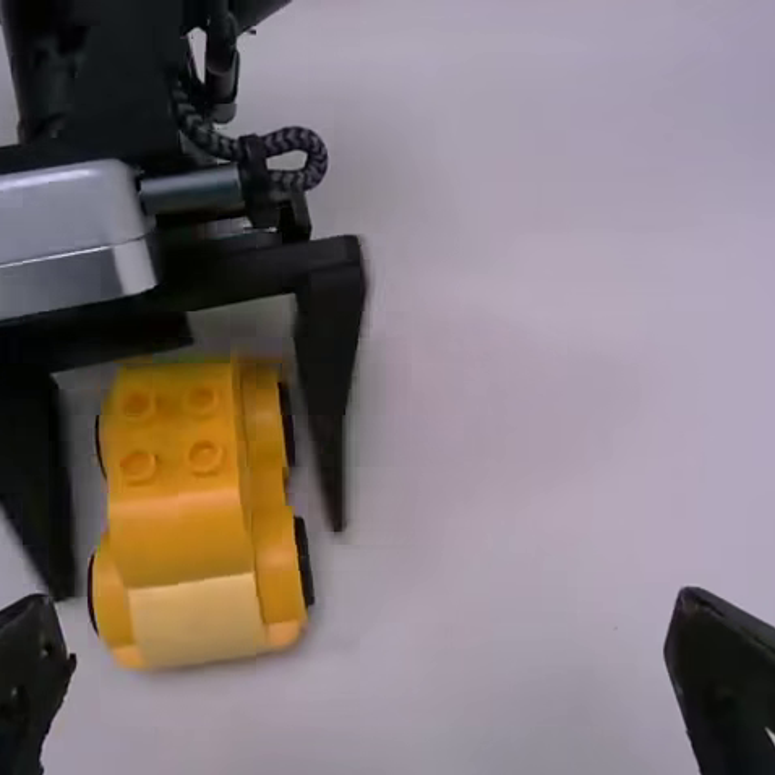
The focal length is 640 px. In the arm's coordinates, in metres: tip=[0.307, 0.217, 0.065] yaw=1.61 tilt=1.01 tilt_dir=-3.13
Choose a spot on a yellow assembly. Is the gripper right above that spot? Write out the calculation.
Yellow assembly: at (200, 566)
Going straight down, the gripper lands at: (352, 707)
Gap right in the image ≈ -0.039 m
Gap up in the image ≈ 0.028 m
Image right, in the arm's axes = (cos(yaw), sin(yaw)) = (cos(1.61), sin(1.61)) = (-0.039, 0.999)
Image up, in the arm's axes = (-sin(yaw), cos(yaw)) = (-0.999, -0.039)
Move = gap right × image right + gap up × image up = -0.039 × (-0.039, 0.999) + 0.028 × (-0.999, -0.039) = (-0.026, -0.040) m
New position = tip + move = (0.307, 0.217) + (-0.026, -0.040) = (0.281, 0.177) m
Length of the move = √((-0.026)² + (-0.040)²) = 0.048 m
Lined up (within 0.02 m)? 0.048 ≥ 0.02, so no
